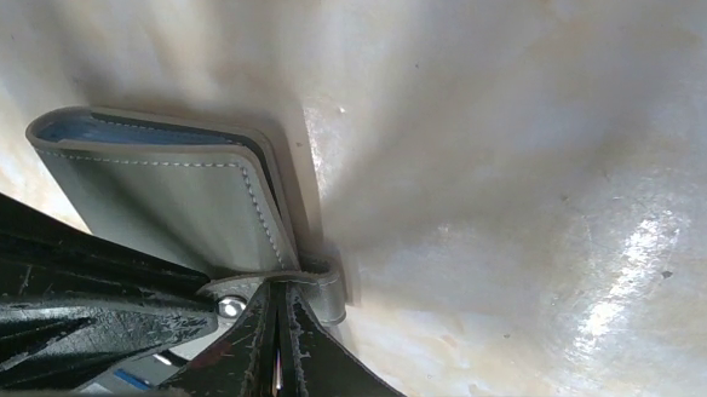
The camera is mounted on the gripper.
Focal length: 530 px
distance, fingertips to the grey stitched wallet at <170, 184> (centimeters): 4.3
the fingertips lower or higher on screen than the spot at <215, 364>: higher
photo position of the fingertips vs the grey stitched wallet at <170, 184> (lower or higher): lower
